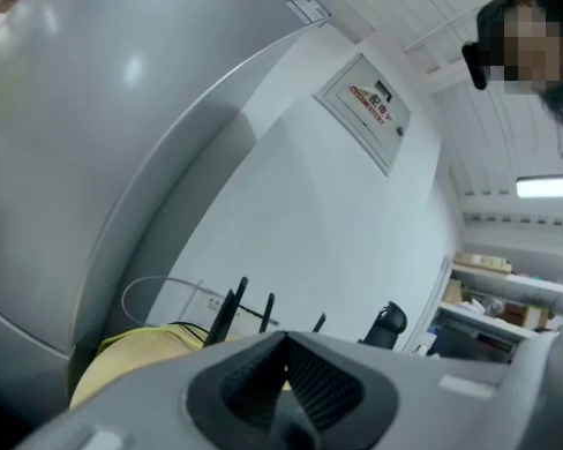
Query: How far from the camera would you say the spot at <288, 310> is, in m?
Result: 0.546 m
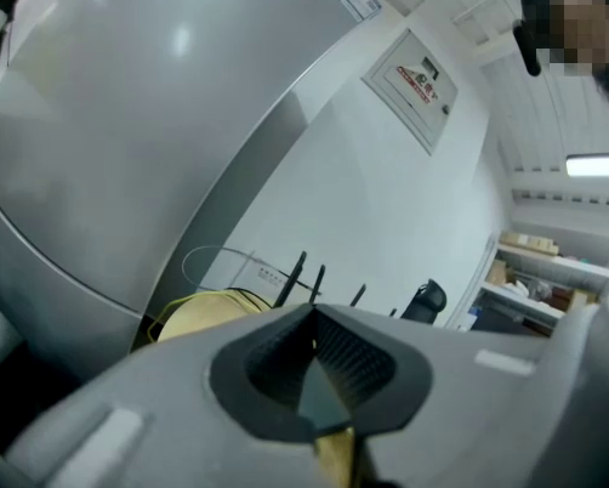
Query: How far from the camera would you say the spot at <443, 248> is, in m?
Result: 0.873 m
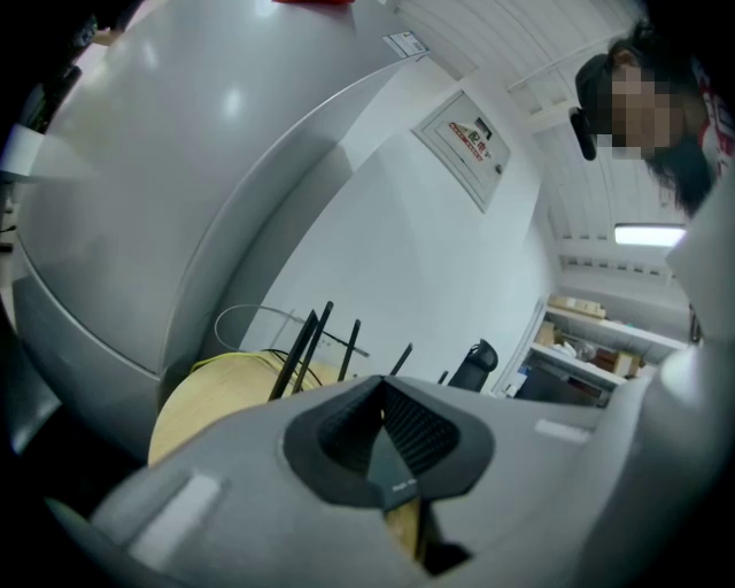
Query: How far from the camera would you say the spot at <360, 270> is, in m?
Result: 0.522 m
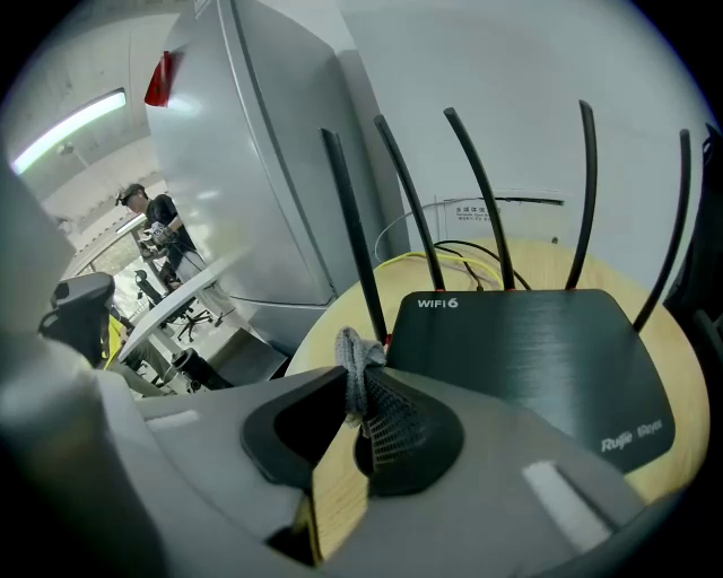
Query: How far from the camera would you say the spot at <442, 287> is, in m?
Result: 0.176 m
